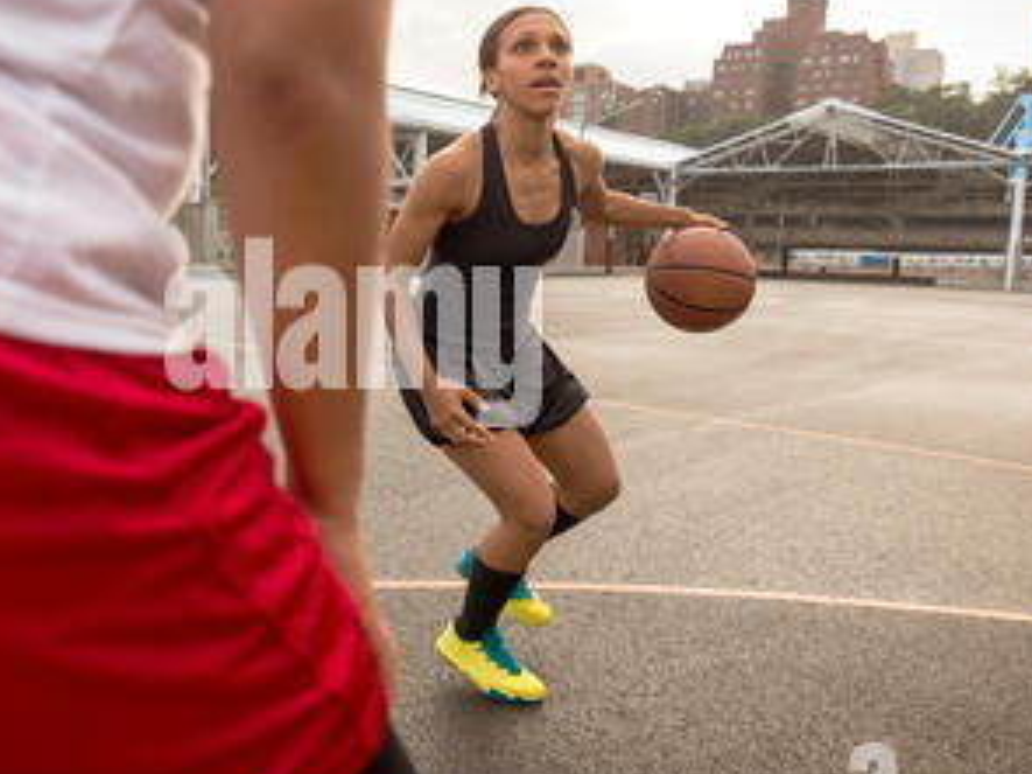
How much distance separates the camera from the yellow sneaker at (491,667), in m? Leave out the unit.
2.35
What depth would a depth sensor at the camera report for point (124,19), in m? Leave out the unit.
0.82
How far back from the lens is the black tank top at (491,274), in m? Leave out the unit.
2.48
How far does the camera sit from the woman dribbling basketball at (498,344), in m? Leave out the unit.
2.49
